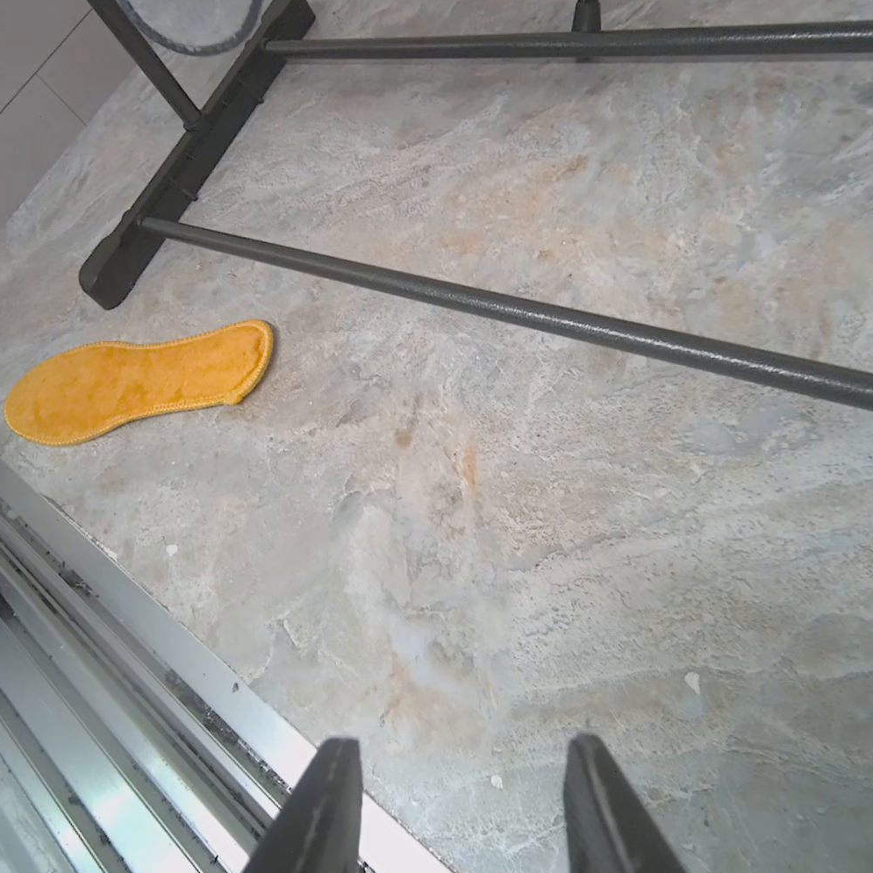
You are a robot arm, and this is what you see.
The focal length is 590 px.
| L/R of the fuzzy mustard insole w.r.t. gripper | left |
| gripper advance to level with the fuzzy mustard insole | 32cm |
